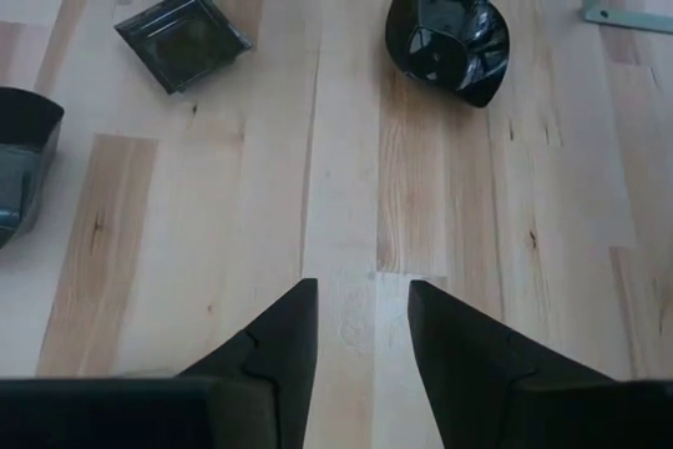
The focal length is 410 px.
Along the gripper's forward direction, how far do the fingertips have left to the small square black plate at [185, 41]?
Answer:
19.5 centimetres ahead.
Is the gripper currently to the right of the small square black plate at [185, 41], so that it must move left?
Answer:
yes
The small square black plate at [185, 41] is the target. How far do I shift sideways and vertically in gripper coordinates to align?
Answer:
Go 10.4 centimetres to the left and 7.8 centimetres up.
